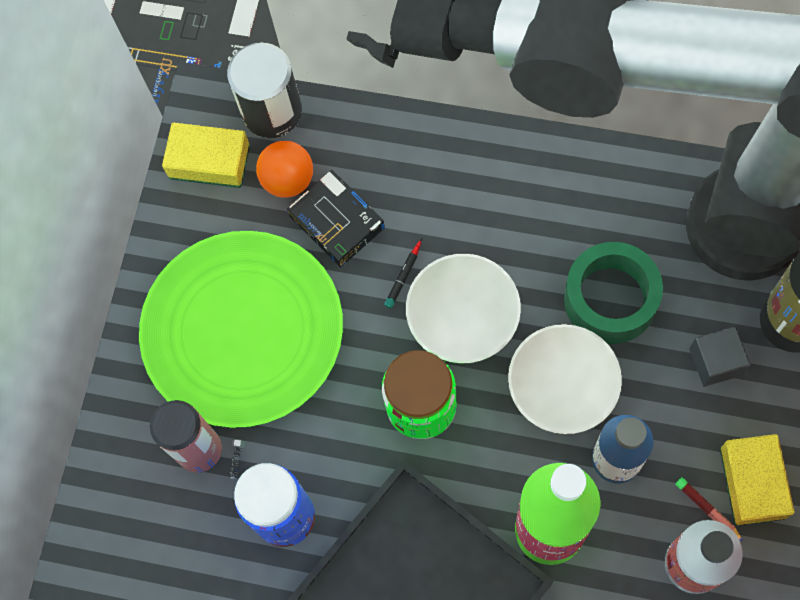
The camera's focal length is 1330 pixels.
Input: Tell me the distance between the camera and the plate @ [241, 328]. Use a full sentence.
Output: The picture puts the plate @ [241, 328] at a depth of 1.54 m.
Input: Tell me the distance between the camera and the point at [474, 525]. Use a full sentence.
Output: The picture puts the point at [474, 525] at a depth of 1.44 m.
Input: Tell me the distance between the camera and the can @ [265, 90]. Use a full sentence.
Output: The picture puts the can @ [265, 90] at a depth of 1.51 m.
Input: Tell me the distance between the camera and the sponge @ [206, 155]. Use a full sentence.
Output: The picture puts the sponge @ [206, 155] at a depth of 1.57 m.
